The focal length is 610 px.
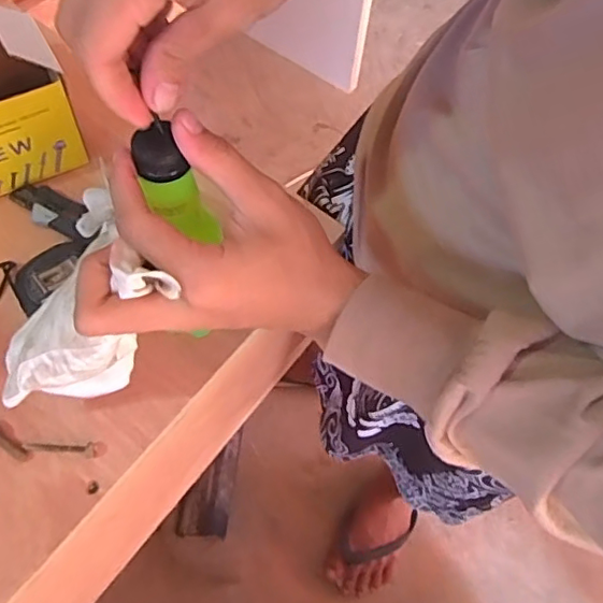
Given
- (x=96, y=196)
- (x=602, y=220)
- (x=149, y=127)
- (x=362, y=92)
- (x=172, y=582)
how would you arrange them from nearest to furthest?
(x=602, y=220), (x=149, y=127), (x=96, y=196), (x=172, y=582), (x=362, y=92)

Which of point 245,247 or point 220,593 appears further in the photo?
point 220,593

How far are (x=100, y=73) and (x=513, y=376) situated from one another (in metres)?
0.242

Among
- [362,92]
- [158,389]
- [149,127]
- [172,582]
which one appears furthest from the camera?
[362,92]

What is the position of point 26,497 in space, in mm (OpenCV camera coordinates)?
(-177, 122, 421)

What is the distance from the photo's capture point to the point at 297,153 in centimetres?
158.0

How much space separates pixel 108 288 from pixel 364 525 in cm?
92.1

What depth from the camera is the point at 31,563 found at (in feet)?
1.339

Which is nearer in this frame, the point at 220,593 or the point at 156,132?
the point at 156,132

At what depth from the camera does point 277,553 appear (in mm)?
1172

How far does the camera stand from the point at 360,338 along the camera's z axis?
0.328 m

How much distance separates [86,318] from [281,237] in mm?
103

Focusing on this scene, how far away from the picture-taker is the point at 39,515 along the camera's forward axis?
0.417 metres

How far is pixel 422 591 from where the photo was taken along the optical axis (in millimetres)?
1165

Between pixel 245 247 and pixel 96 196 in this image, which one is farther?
pixel 96 196

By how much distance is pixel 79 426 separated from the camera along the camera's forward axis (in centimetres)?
44.2

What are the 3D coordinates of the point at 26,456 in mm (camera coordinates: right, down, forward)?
(-183, 99, 431)

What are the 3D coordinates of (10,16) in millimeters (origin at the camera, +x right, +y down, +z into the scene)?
(-231, -226, 454)

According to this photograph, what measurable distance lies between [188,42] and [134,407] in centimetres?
27.6

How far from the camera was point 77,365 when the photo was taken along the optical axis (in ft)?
1.139

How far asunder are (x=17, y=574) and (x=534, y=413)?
321mm

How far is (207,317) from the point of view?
31.3cm

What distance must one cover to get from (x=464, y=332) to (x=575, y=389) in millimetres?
58
